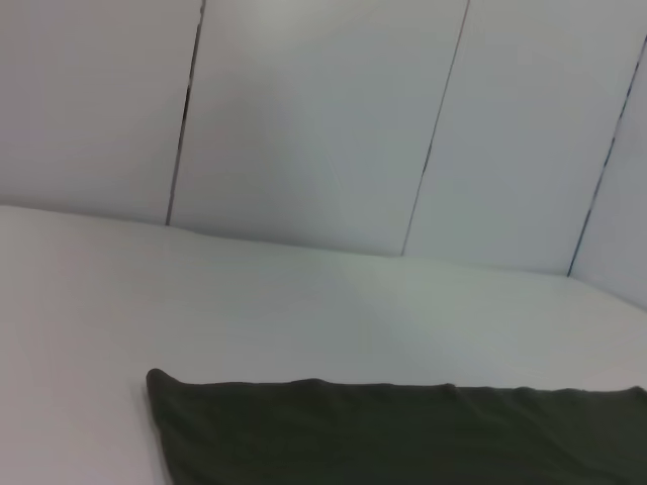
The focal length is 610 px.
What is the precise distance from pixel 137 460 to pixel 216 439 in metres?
0.056

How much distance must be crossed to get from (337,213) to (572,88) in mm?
468

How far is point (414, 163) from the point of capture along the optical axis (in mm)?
997

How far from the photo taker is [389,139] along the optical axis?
3.175 feet

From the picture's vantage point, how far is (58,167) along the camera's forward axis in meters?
0.821

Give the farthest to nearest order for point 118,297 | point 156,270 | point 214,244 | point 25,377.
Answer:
point 214,244 → point 156,270 → point 118,297 → point 25,377

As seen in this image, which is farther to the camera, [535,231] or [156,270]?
[535,231]

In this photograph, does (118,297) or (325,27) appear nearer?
(118,297)

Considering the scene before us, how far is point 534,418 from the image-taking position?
53.9 cm

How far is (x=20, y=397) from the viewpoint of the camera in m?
0.406

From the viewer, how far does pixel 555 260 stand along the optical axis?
46.13 inches

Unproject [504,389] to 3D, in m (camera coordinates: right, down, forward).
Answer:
(0.179, 0.136, 0.588)

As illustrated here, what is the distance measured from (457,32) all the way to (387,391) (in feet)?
2.100

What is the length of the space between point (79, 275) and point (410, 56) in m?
0.582

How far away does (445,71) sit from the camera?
0.965 meters

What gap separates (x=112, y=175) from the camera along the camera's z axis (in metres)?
0.847

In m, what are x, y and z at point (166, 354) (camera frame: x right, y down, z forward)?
(-0.124, 0.089, 0.510)
